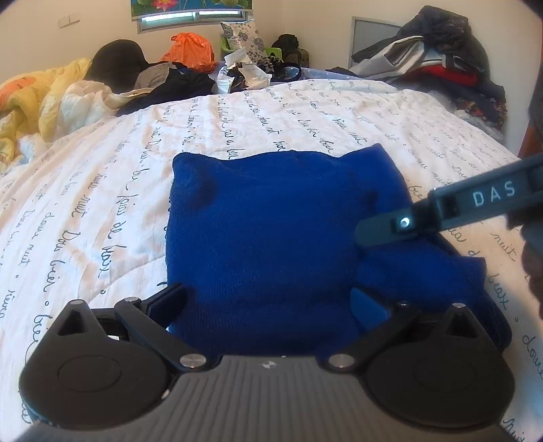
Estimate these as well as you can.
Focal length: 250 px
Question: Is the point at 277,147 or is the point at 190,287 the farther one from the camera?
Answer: the point at 277,147

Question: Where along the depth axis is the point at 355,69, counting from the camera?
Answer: 70.0in

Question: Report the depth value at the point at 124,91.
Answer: 27.8in

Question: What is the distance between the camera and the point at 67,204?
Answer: 10.0in

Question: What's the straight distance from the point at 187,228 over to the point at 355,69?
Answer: 88.9in

